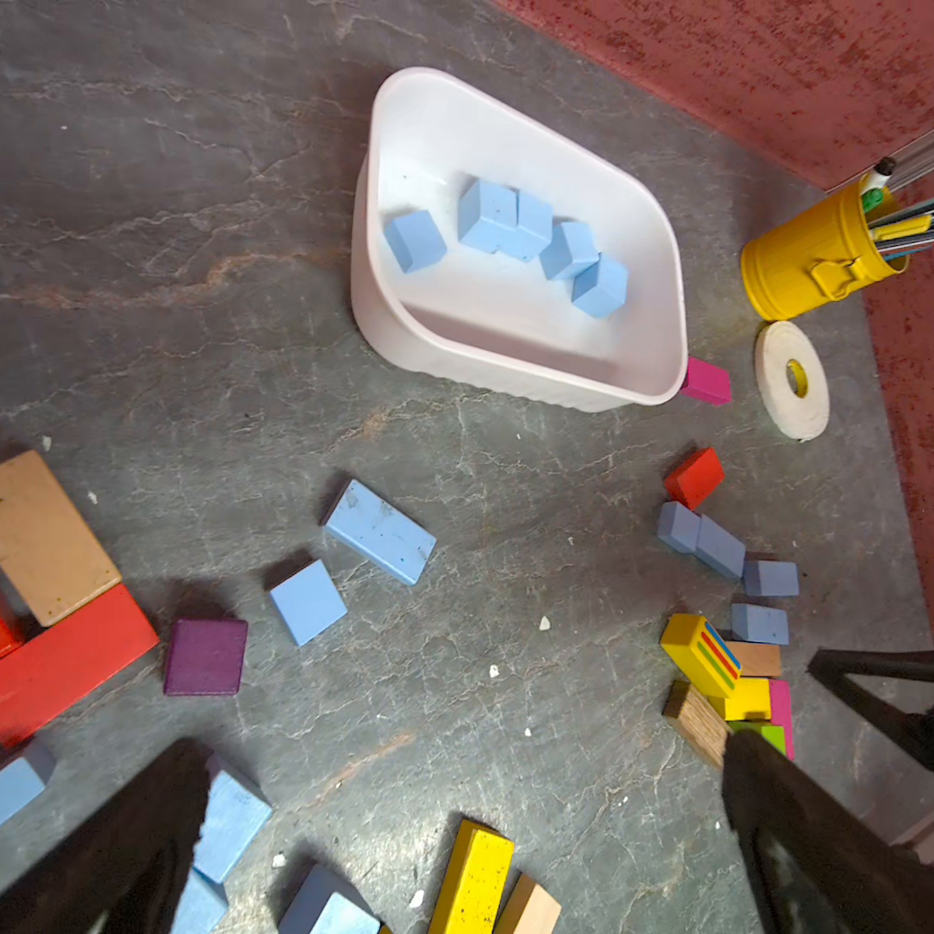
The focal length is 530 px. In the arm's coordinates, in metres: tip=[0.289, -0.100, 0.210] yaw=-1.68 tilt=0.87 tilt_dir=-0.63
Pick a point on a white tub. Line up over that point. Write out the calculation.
White tub: pixel (474, 319)
Where the gripper would land: (262, 665)
Gap right in the picture ≈ 0.119 m
Gap up in the picture ≈ 0.208 m
Picture right, in the arm's axes = (cos(yaw), sin(yaw)) = (cos(-1.68), sin(-1.68)) = (-0.109, -0.994)
Picture up, in the arm's axes = (-sin(yaw), cos(yaw)) = (0.994, -0.109)
Move = gap right × picture right + gap up × picture up = 0.119 × (-0.109, -0.994) + 0.208 × (0.994, -0.109) = (0.194, -0.141) m
Target = tip + move = (0.289, -0.100) + (0.194, -0.141) = (0.483, -0.241) m
Distance to move = √(0.194² + (-0.141)²) = 0.240 m
Lined up to begin with (within 0.02 m)? 0.240 ≥ 0.02, so no
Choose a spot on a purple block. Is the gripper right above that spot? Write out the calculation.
Purple block: pixel (204, 666)
Where the gripper would land: (262, 665)
Gap right in the picture ≈ -0.029 m
Gap up in the picture ≈ 0.003 m
Picture right, in the arm's axes = (cos(yaw), sin(yaw)) = (cos(-1.68), sin(-1.68)) = (-0.109, -0.994)
Picture up, in the arm's axes = (-sin(yaw), cos(yaw)) = (0.994, -0.109)
Move = gap right × picture right + gap up × picture up = -0.029 × (-0.109, -0.994) + 0.003 × (0.994, -0.109) = (0.006, 0.028) m
Target = tip + move = (0.289, -0.100) + (0.006, 0.028) = (0.295, -0.072) m
Distance to move = √(0.006² + 0.028²) = 0.029 m
Lined up (within 0.02 m)? 0.029 ≥ 0.02, so no
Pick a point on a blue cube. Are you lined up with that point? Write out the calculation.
Blue cube: pixel (417, 244)
Where the gripper would land: (262, 665)
Gap right in the picture ≈ 0.067 m
Gap up in the picture ≈ 0.236 m
Picture right, in the arm's axes = (cos(yaw), sin(yaw)) = (cos(-1.68), sin(-1.68)) = (-0.109, -0.994)
Picture up, in the arm's axes = (-sin(yaw), cos(yaw)) = (0.994, -0.109)
Move = gap right × picture right + gap up × picture up = 0.067 × (-0.109, -0.994) + 0.236 × (0.994, -0.109) = (0.227, -0.092) m
Target = tip + move = (0.289, -0.100) + (0.227, -0.092) = (0.516, -0.192) m
Distance to move = √(0.227² + (-0.092)²) = 0.245 m
Lined up (within 0.02 m)? 0.245 ≥ 0.02, so no
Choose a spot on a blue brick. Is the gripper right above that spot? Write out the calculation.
Blue brick: pixel (7, 789)
Where the gripper would land: (262, 665)
Gap right in the picture ≈ -0.089 m
Gap up in the picture ≈ -0.033 m
Picture right, in the arm's axes = (cos(yaw), sin(yaw)) = (cos(-1.68), sin(-1.68)) = (-0.109, -0.994)
Picture up, in the arm's axes = (-sin(yaw), cos(yaw)) = (0.994, -0.109)
Move = gap right × picture right + gap up × picture up = -0.089 × (-0.109, -0.994) + (-0.033) × (0.994, -0.109) = (-0.023, 0.092) m
Target = tip + move = (0.289, -0.100) + (-0.023, 0.092) = (0.266, -0.008) m
Distance to move = √((-0.023)² + 0.092²) = 0.095 m
Lined up (within 0.02 m)? 0.095 ≥ 0.02, so no
